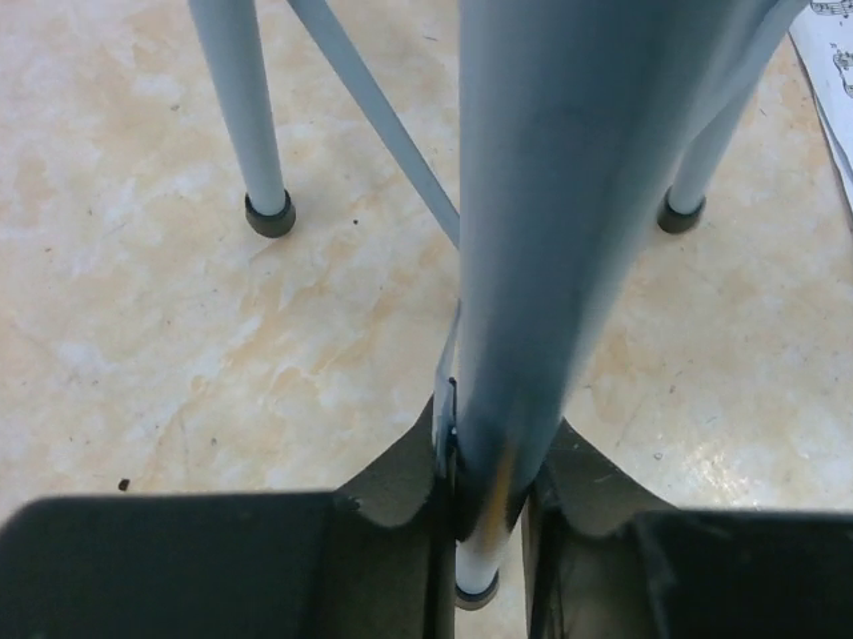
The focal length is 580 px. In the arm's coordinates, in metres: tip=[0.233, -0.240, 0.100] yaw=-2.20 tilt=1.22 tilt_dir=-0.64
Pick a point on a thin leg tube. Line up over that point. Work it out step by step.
Thin leg tube: pixel (240, 87)
Spot straight below the gripper: (495, 394)
Gap right in the picture ≈ -0.082 m
Gap up in the picture ≈ 0.099 m
Picture right, in the arm's axes = (cos(yaw), sin(yaw)) = (cos(-2.20), sin(-2.20)) = (-0.589, -0.808)
Picture up, in the arm's axes = (-sin(yaw), cos(yaw)) = (0.808, -0.589)
Move = gap right · picture right + gap up · picture up = -0.082 · (-0.589, -0.808) + 0.099 · (0.808, -0.589) = (0.128, 0.008) m
Target = tip + move = (0.233, -0.240) + (0.128, 0.008) = (0.361, -0.232) m
Length of the move = √(0.128² + 0.008²) = 0.128 m
Already lined up (within 0.02 m)? 0.128 ≥ 0.02, so no
